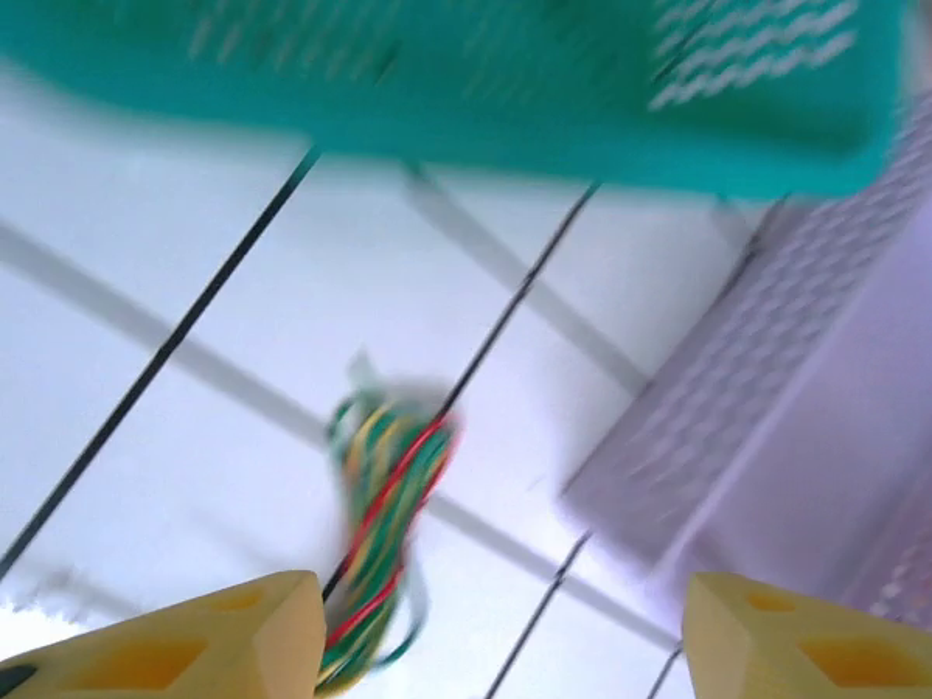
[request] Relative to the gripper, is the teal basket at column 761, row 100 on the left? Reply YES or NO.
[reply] NO
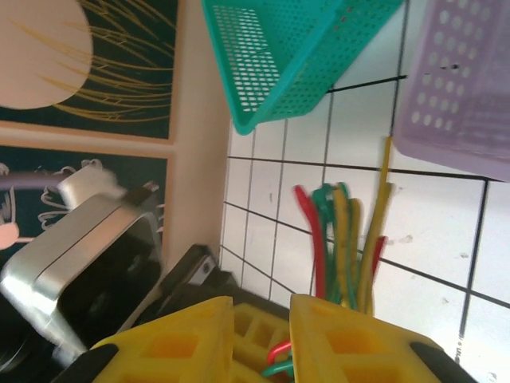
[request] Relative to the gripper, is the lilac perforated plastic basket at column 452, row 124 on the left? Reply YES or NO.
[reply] NO
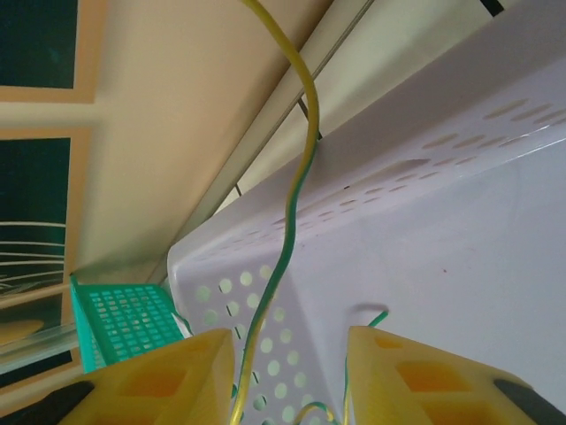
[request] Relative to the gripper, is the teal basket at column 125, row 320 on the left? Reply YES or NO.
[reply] YES
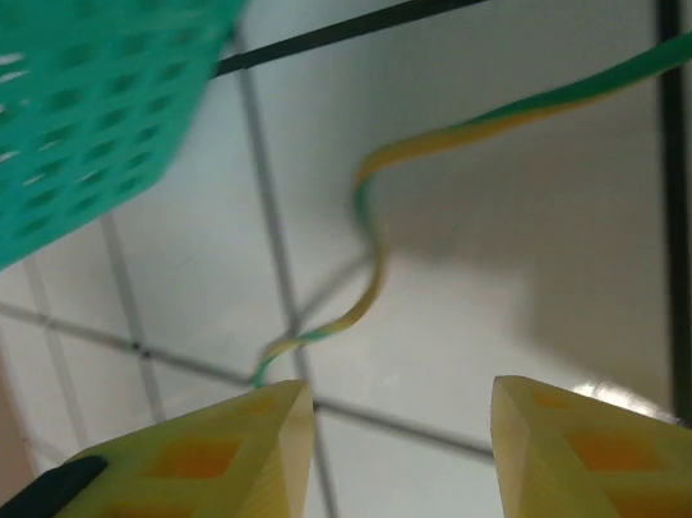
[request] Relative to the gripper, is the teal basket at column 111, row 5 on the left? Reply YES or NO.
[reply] YES
